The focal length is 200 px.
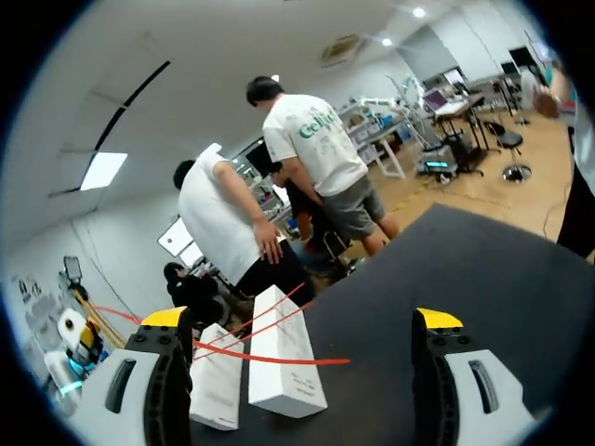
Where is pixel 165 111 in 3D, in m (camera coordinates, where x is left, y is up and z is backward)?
(1.705, 1.450, -1.671)

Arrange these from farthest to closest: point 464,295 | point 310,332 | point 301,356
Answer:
point 310,332
point 301,356
point 464,295

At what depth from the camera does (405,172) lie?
2.678 m

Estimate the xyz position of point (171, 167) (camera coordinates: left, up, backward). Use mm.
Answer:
(2735, 1242, -3285)

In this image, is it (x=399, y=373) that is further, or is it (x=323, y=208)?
(x=323, y=208)

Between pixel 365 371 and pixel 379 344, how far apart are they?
0.052 metres

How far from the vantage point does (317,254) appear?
1418mm

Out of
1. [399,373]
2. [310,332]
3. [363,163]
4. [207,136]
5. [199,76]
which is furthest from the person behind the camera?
[207,136]

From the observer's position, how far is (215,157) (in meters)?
0.837

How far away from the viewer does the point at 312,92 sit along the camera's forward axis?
3787 millimetres

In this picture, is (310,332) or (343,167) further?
(343,167)

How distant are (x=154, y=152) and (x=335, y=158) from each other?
9.756 ft

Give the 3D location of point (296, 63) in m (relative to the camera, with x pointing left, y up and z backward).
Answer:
(0.115, 2.834, -2.516)

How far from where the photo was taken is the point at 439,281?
0.280 metres

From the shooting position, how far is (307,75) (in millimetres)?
3219

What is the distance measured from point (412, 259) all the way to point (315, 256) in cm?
108.0

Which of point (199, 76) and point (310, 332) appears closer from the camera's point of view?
point (310, 332)

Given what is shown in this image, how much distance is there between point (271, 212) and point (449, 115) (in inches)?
81.48

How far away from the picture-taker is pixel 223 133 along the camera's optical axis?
369.7 centimetres

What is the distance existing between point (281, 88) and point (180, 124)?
224.6cm

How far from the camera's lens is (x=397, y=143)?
395.4 cm

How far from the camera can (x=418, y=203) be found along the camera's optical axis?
73.05 inches

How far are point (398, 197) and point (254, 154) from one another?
1802mm
